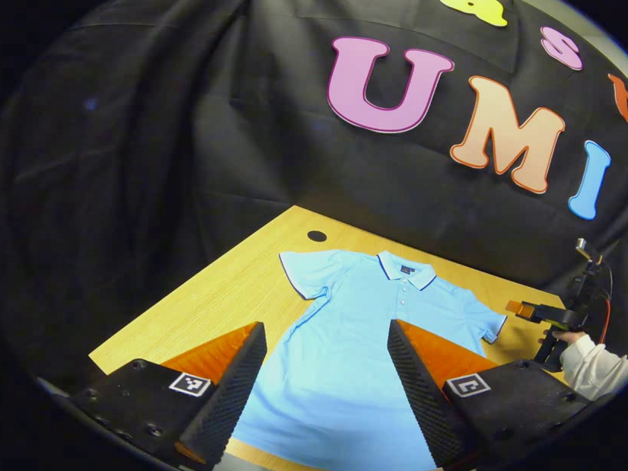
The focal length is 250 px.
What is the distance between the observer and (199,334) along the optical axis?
1.066ft

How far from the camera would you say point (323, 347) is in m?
0.354

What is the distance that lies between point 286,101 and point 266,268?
1.722ft

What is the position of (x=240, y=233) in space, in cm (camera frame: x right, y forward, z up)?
(-25.8, 83.1, 0.8)

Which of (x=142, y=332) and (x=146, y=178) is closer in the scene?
(x=142, y=332)

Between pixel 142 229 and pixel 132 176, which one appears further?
pixel 142 229

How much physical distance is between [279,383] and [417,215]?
0.578 metres

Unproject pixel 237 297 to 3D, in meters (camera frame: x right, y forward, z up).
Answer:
(-0.138, 0.412, -0.126)

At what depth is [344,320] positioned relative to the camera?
16.12 inches

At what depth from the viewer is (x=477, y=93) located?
40.8 cm

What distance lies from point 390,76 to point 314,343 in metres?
0.696

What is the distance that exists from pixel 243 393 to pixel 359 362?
0.298m

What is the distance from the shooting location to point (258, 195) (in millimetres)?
750

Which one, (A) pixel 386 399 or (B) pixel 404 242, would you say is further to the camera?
(B) pixel 404 242

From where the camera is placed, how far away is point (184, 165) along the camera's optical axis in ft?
2.284

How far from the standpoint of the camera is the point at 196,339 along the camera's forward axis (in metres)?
0.314

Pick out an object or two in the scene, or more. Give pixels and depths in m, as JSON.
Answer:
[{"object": "shirt", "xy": [369, 343], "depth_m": 0.369}]

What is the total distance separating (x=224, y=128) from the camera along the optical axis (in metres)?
0.659
